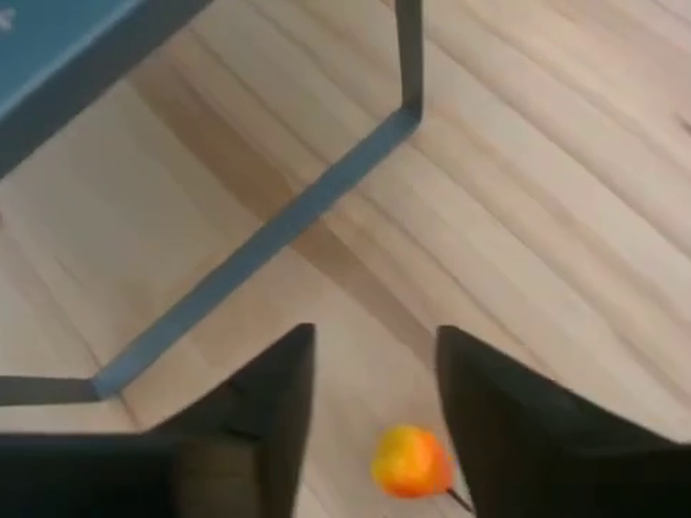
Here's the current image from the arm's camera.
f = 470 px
(1) Where does the small fruit at <408, 459> sit relative to the end effector, in its frame, along all three axes?
Solution: 0.017 metres right, 0.088 metres down and 0.054 metres forward, gripper frame.
